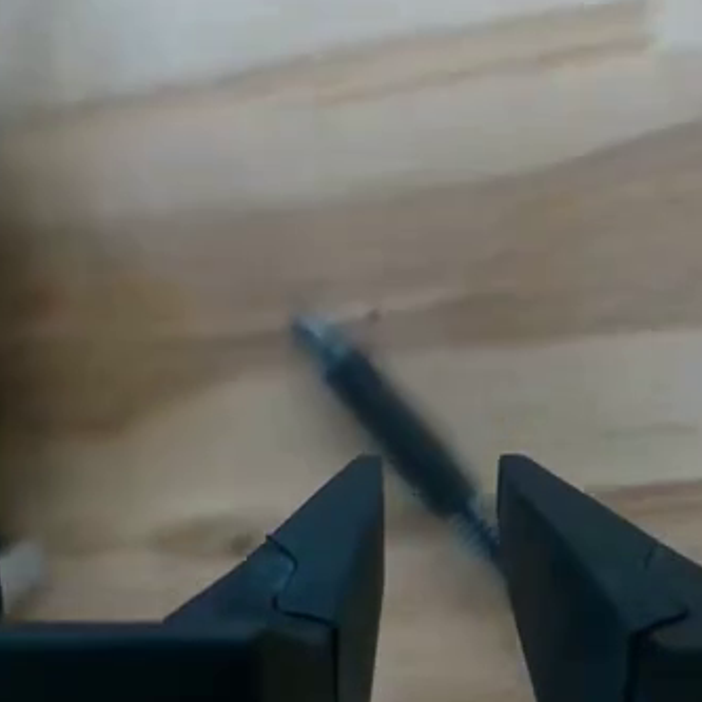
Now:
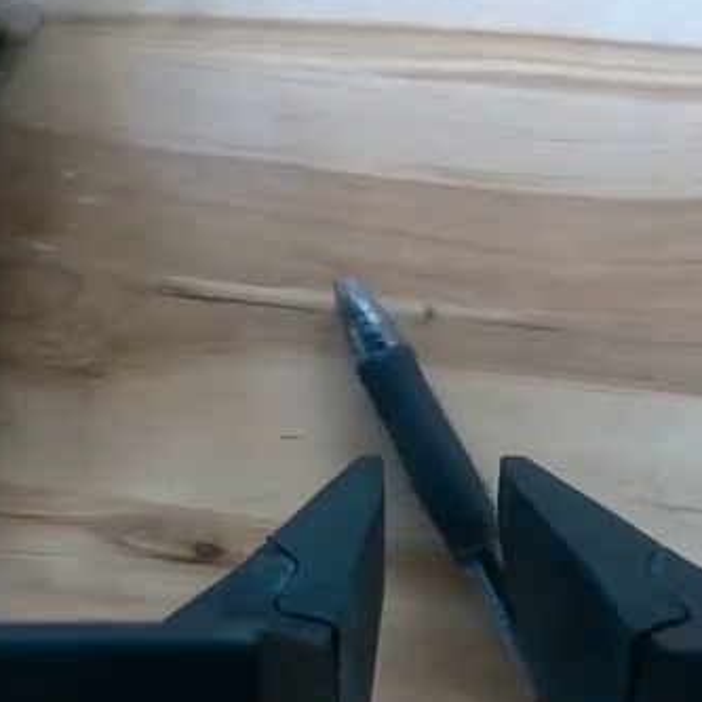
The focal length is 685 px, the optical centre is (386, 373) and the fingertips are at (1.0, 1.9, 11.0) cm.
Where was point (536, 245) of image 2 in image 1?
[454, 230]
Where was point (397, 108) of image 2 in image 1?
[306, 135]
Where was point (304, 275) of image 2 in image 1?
[267, 302]
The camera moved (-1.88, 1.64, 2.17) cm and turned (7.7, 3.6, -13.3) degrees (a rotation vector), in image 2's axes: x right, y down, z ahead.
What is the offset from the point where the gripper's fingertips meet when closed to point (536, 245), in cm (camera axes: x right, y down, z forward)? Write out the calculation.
Match in image 1: (454, 230)
Lens distortion: small
Without the rotation = (454, 230) rotated by (-7.7, -3.6, 13.3) degrees = (430, 338)
Parallax in x = 430 - 536 = -106 px
Pixels from centre = 430 - 386 = 44 px
Depth = (focal length * move right - pixels from centre * move ahead) / parallax = (685 * (-1.88) - 44 * 2.17) / (-106) = (-1287.8 - 95.48) / (-106) = -1383.28 / (-106) = 13.0 cm
Right of the camera = (x - centre x) * depth / focal length = (536 - 386) * 13.0 / 685 = 2.8 cm
Down from the camera = (y - centre y) * depth / focal length = (245 - 373) * 13.0 / 685 = -2.4 cm
From the fingertips = (right, down, depth) - fingertips = (2.8, -2.4, 13.0) - (1.0, 1.9, 11.0) = (1.8, -4.3, 2.0) cm
Would closing now pinch that exact spot? no
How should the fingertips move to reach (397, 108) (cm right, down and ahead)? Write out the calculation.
Match in image 1: (306, 135)
Lens distortion: small
Without the rotation = (306, 135) rotated by (-7.7, -3.6, 13.3) degrees = (311, 216)
Parallax in y = 216 - 108 = 108 px
Pixels from centre = 216 - 373 = -157 px
Depth = (focal length * move down - pixels from centre * move ahead) / parallax = (685 * 1.64 - (-157) * 2.17) / 108 = (1123.4 - (-340.69)) / 108 = 1464.09 / 108 = 13.6 cm
Right of the camera = (x - centre x) * depth / focal length = (397 - 386) * 13.6 / 685 = 0.2 cm
Down from the camera = (y - centre y) * depth / focal length = (108 - 373) * 13.6 / 685 = -5.3 cm
From the fingertips = (right, down, depth) - fingertips = (0.2, -5.3, 13.6) - (1.0, 1.9, 11.0) = (-0.8, -7.2, 2.6) cm
Would closing now pinch that exact spot? no
